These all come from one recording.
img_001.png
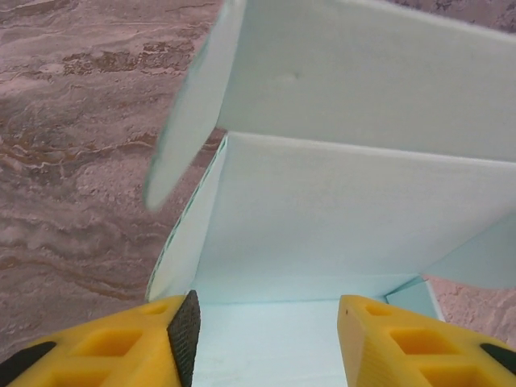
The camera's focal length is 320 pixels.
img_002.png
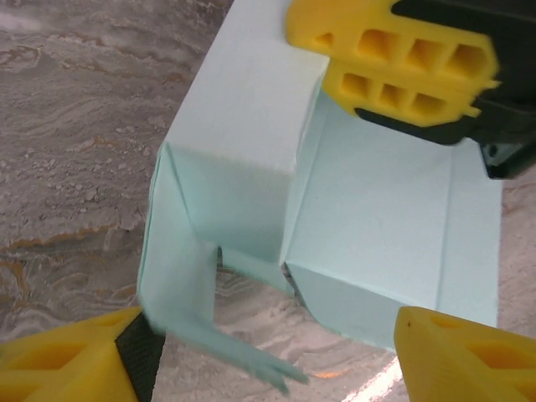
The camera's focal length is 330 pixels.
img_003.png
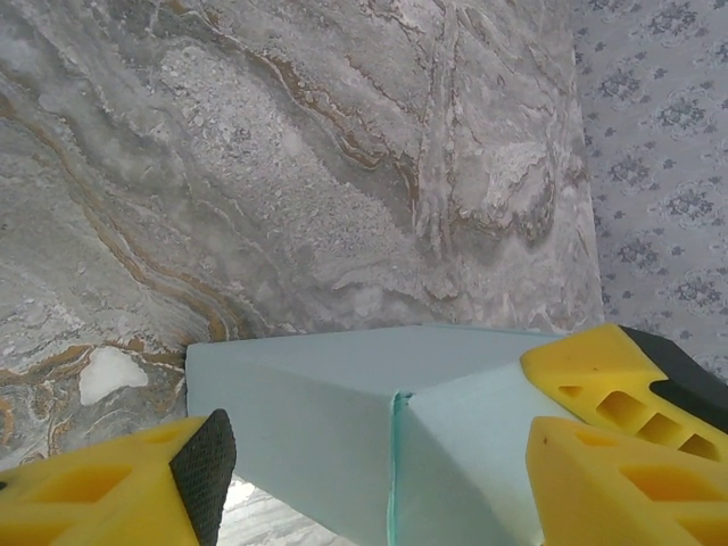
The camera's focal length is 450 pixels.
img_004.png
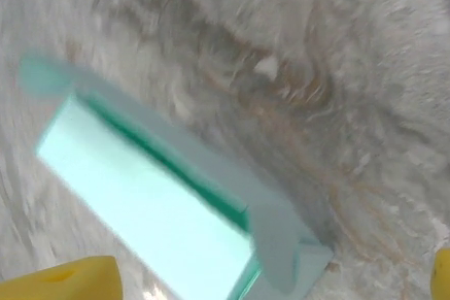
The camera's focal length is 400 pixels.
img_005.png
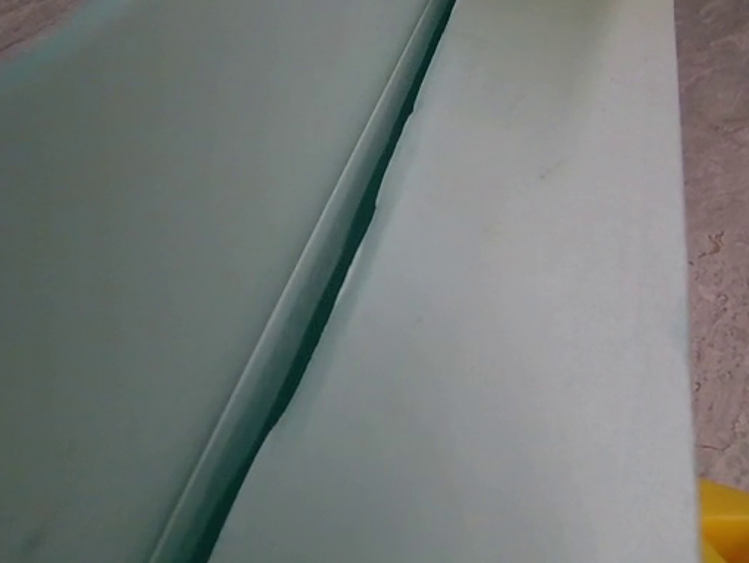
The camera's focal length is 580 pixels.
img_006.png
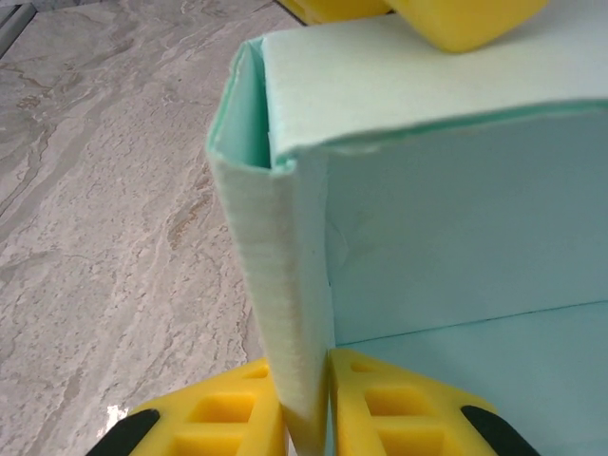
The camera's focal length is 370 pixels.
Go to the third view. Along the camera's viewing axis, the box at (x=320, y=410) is 0.124 metres out.
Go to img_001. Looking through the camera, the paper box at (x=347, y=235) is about 0.140 metres away.
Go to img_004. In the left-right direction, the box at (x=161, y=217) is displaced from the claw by 0.050 metres to the left.
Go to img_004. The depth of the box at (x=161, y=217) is 0.181 metres.
